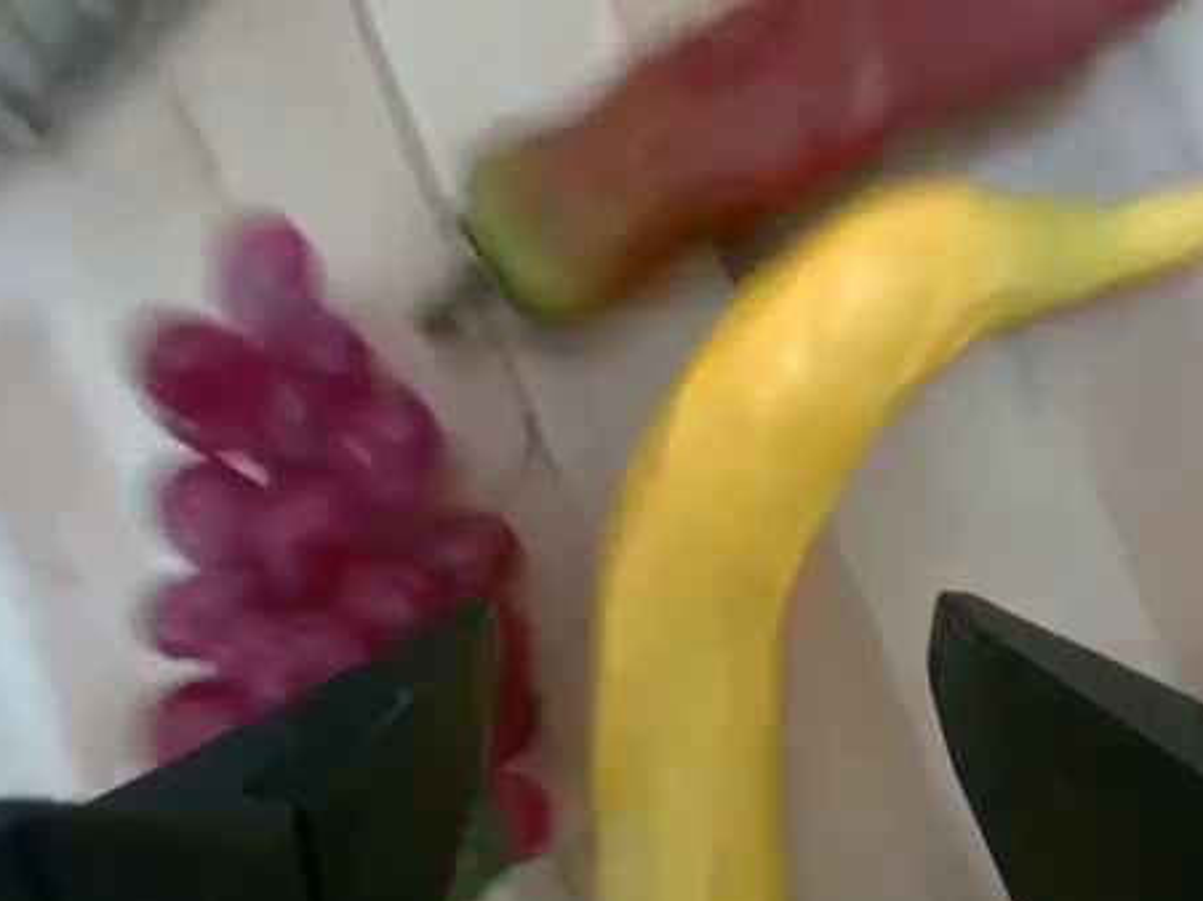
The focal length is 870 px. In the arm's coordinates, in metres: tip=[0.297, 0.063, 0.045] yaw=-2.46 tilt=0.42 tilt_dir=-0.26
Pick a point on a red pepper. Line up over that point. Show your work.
Red pepper: pixel (788, 107)
Going straight down, the gripper lands at: (750, 610)
Gap right in the picture ≈ 0.005 m
Gap up in the picture ≈ 0.074 m
Picture right, in the arm's axes = (cos(yaw), sin(yaw)) = (cos(-2.46), sin(-2.46)) = (-0.777, -0.630)
Picture up, in the arm's axes = (-sin(yaw), cos(yaw)) = (0.630, -0.777)
Move = gap right × picture right + gap up × picture up = 0.005 × (-0.777, -0.630) + 0.074 × (0.630, -0.777) = (0.043, -0.061) m
New position = tip + move = (0.297, 0.063) + (0.043, -0.061) = (0.340, 0.002) m
Length of the move = √(0.043² + (-0.061)²) = 0.075 m
Already lined up (within 0.02 m)? 0.075 ≥ 0.02, so no
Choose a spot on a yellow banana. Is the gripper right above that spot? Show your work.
Yellow banana: pixel (761, 534)
Going straight down, the gripper lands at: (750, 610)
Gap right in the picture ≈ 0.002 m
Gap up in the picture ≈ 0.012 m
Picture right, in the arm's axes = (cos(yaw), sin(yaw)) = (cos(-2.46), sin(-2.46)) = (-0.777, -0.630)
Picture up, in the arm's axes = (-sin(yaw), cos(yaw)) = (0.630, -0.777)
Move = gap right × picture right + gap up × picture up = 0.002 × (-0.777, -0.630) + 0.012 × (0.630, -0.777) = (0.006, -0.011) m
New position = tip + move = (0.297, 0.063) + (0.006, -0.011) = (0.303, 0.052) m
Length of the move = √(0.006² + (-0.011)²) = 0.013 m
Lined up (within 0.02 m)? 0.013 < 0.02, so yes
